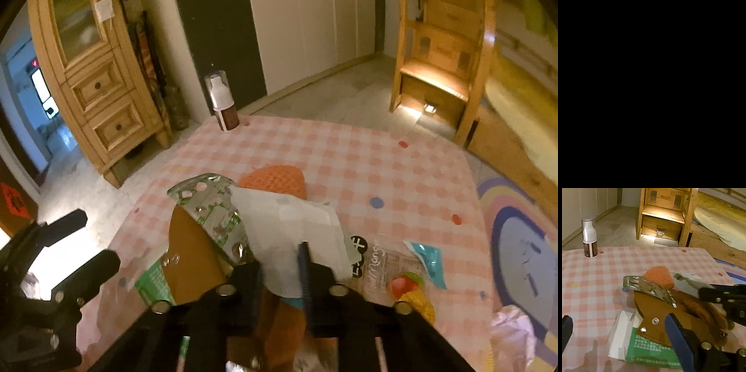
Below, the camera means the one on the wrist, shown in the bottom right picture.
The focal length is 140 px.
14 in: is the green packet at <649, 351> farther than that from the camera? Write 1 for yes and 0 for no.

0

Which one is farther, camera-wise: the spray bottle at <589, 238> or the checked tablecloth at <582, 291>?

the spray bottle

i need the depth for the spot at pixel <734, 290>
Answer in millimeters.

about 171 mm

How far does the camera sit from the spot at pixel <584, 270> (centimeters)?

about 27 cm

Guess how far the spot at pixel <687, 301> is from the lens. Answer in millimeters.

about 207 mm

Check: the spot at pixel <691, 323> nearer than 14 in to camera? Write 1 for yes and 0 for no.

1

